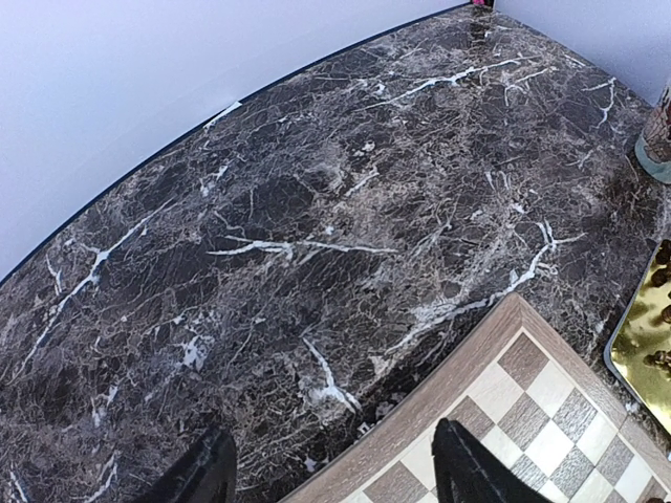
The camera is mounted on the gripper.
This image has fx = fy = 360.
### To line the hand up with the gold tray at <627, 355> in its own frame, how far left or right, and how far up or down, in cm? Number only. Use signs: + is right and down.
(25.9, 8.8)

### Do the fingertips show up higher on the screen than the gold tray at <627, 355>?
no

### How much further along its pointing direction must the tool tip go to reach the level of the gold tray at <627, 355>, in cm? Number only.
11.1

